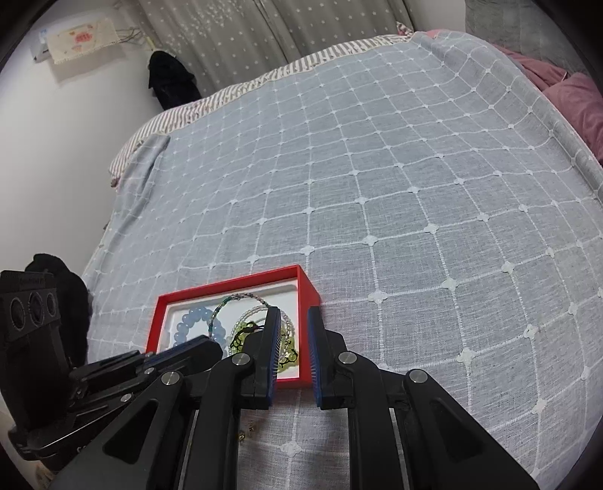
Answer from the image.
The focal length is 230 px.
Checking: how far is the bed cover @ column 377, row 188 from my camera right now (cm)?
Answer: Roughly 29 cm.
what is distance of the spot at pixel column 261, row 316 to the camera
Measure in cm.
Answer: Roughly 19 cm.
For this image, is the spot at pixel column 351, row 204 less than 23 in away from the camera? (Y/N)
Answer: Y.
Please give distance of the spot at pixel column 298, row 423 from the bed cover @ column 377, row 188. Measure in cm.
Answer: Roughly 29 cm.
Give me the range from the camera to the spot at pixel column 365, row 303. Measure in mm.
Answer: Roughly 204 mm.
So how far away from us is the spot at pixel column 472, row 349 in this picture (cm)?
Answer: Roughly 13 cm.
